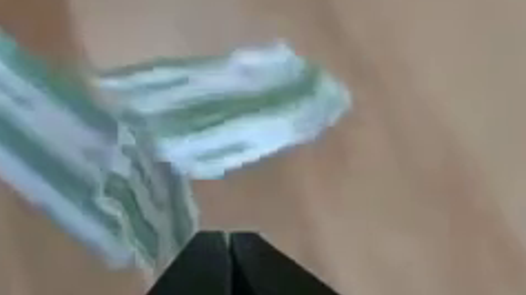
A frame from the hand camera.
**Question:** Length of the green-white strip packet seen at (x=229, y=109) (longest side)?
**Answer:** 6.0 centimeters

